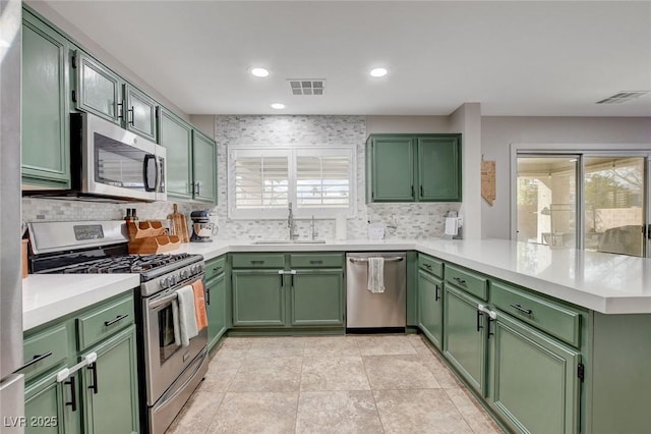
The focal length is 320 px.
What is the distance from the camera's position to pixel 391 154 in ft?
11.9

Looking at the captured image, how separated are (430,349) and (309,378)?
1.18 metres

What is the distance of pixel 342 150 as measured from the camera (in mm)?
3896

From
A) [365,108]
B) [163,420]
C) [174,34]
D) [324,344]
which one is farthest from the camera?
[365,108]

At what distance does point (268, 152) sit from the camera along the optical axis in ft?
12.7

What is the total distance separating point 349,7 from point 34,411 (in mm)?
2325

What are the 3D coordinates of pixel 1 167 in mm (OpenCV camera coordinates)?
(-728, -111, 710)

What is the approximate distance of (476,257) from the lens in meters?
2.13

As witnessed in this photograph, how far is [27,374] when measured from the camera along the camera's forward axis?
1.01 meters

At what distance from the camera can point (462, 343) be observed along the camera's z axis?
222 centimetres

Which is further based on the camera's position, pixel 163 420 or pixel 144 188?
pixel 144 188

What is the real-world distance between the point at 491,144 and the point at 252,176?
3042 millimetres

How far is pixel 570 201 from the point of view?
412 centimetres

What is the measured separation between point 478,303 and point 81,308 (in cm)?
206

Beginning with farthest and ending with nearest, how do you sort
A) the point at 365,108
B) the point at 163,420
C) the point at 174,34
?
the point at 365,108 → the point at 174,34 → the point at 163,420

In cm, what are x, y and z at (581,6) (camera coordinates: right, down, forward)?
(152, -125, 187)

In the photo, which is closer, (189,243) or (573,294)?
(573,294)

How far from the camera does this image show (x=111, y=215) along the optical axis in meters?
2.42

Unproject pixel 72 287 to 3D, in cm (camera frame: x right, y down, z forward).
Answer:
(-105, 29, 131)

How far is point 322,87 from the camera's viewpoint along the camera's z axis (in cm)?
298

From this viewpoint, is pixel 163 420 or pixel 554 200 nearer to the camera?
pixel 163 420

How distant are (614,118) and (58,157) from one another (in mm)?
5713

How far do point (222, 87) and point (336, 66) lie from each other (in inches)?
44.7
